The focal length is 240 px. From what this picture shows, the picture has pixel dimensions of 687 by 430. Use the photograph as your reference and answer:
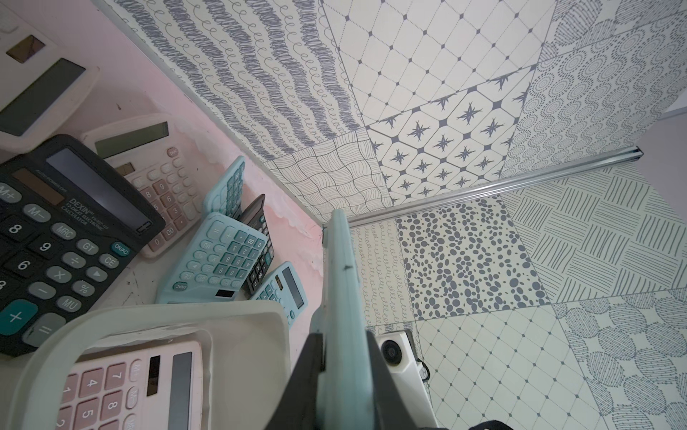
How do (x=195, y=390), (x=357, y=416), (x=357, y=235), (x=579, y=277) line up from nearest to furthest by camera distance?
(x=357, y=416) < (x=195, y=390) < (x=579, y=277) < (x=357, y=235)

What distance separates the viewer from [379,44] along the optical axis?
404 mm

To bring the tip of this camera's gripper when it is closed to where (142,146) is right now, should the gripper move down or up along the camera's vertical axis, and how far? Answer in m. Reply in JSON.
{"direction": "up", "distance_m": 0.122}

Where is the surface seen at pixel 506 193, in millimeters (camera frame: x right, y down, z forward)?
(537, -48, 772)

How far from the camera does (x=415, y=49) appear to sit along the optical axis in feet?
1.36

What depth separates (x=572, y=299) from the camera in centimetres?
60.3

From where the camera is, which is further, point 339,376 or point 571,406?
point 571,406

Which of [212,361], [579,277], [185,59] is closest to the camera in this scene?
[212,361]

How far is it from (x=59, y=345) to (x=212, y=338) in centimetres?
21.7

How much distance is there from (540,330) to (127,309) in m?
0.81

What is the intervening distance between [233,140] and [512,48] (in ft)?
1.85

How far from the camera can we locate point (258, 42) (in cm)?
38.7

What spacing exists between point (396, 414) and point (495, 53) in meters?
0.55

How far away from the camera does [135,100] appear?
327 millimetres

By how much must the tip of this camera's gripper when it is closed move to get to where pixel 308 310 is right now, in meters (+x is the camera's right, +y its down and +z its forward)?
(-0.083, 0.204, 0.558)

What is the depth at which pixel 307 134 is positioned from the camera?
1.815 ft

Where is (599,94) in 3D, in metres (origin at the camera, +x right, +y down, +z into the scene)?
(0.570, -0.234, 0.525)

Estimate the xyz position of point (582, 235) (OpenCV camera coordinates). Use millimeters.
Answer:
(658, 67, 650)

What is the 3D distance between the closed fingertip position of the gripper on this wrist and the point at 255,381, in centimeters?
25.0

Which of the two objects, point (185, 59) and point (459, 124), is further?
point (459, 124)

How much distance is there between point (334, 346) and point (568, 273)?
82.3cm

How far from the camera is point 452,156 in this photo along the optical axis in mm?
658

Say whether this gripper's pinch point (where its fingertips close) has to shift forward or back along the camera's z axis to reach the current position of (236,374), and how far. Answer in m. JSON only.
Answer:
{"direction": "forward", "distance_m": 0.195}

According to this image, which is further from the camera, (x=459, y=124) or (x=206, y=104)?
(x=459, y=124)

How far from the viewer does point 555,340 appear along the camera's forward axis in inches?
22.94

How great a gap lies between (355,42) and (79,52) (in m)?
0.36

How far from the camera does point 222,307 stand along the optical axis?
0.692 feet
